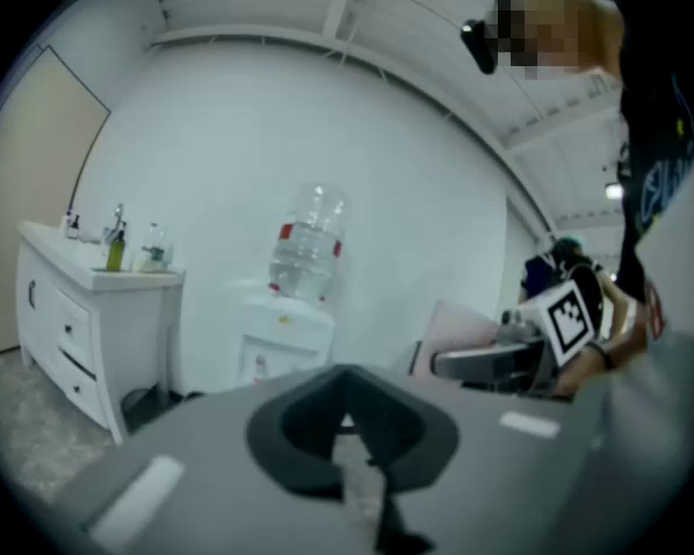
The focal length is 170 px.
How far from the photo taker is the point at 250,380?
482 millimetres

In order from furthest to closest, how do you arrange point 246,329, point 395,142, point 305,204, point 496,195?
point 496,195
point 395,142
point 305,204
point 246,329

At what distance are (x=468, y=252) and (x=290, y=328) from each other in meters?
1.317

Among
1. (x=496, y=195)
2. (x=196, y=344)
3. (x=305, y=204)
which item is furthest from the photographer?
(x=496, y=195)

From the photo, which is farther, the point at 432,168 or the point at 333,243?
the point at 432,168

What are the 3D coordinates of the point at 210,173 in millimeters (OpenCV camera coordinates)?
(-686, -526, 673)

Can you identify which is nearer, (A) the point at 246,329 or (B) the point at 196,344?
(A) the point at 246,329

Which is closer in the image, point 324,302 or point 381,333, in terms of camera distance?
point 324,302

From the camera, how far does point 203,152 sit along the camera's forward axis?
65.0 centimetres

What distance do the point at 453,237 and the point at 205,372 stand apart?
1701 millimetres

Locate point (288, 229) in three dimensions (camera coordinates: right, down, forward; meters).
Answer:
(-0.195, -0.161, 0.555)

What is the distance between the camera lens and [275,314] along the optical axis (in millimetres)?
478

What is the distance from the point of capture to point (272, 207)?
777mm

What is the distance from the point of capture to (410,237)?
100.6cm

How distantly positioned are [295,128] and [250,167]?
0.355m

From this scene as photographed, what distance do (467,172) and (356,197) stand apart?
1.100 m

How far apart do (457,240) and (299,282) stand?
114.5 centimetres

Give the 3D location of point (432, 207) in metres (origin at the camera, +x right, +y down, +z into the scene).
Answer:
(0.570, -0.470, 1.059)

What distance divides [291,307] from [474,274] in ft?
4.383

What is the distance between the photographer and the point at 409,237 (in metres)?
1.004

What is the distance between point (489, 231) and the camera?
49.21 inches

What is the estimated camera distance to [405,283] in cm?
99.8

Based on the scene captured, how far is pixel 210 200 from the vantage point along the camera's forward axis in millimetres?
683
